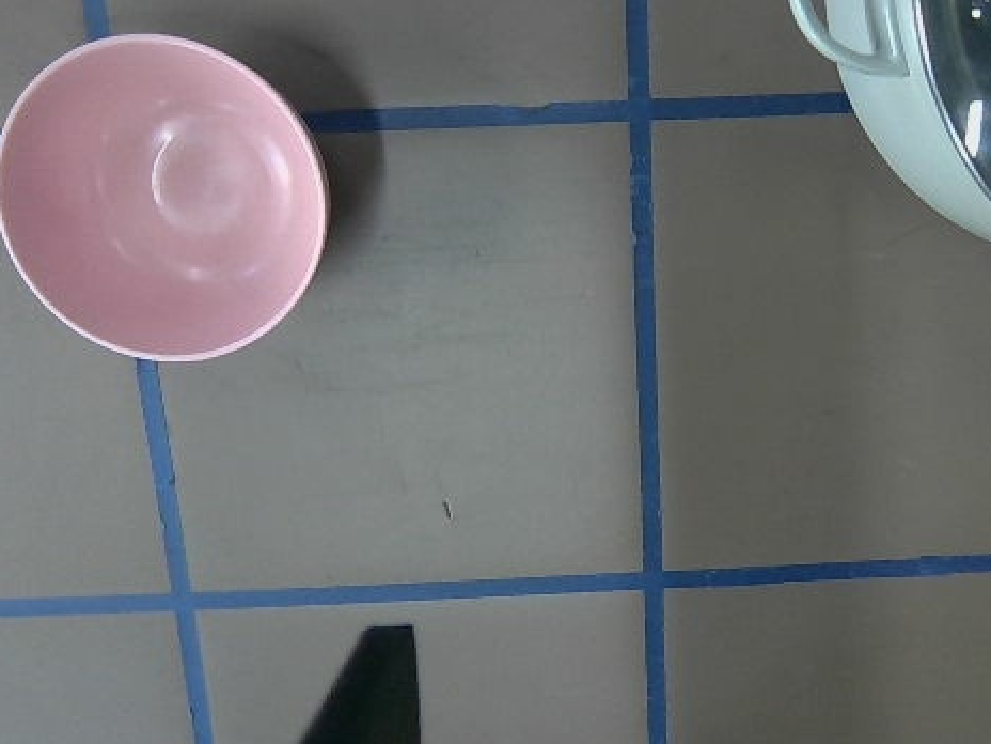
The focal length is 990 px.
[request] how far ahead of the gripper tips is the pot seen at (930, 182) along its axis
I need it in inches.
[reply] 9.2
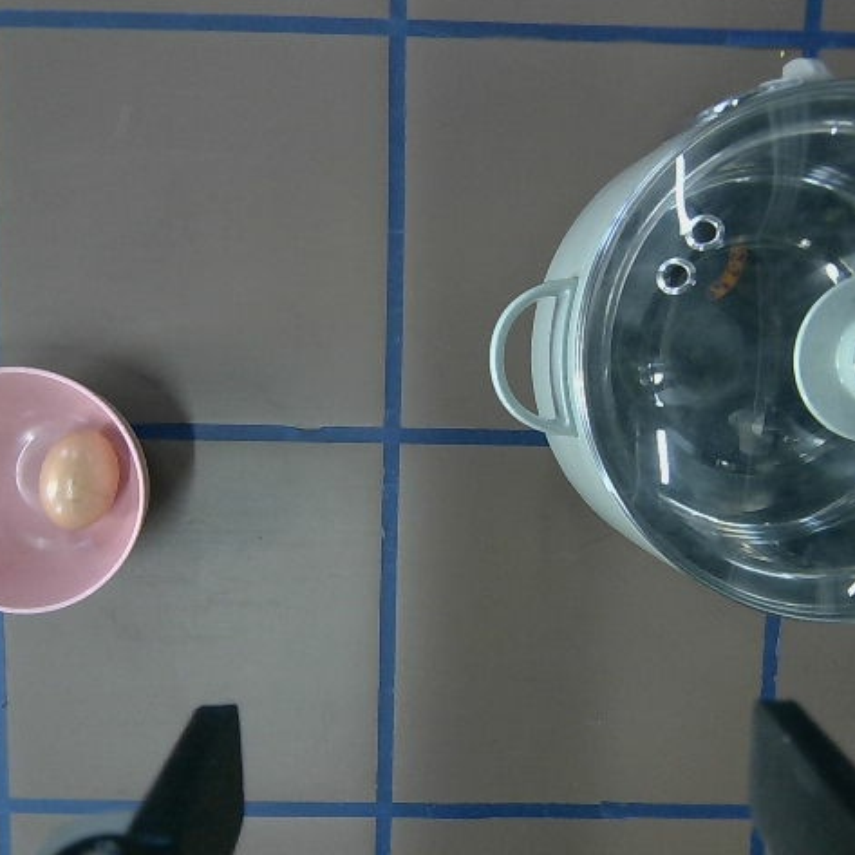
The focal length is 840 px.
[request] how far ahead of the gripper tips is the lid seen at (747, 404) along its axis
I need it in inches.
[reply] 12.0
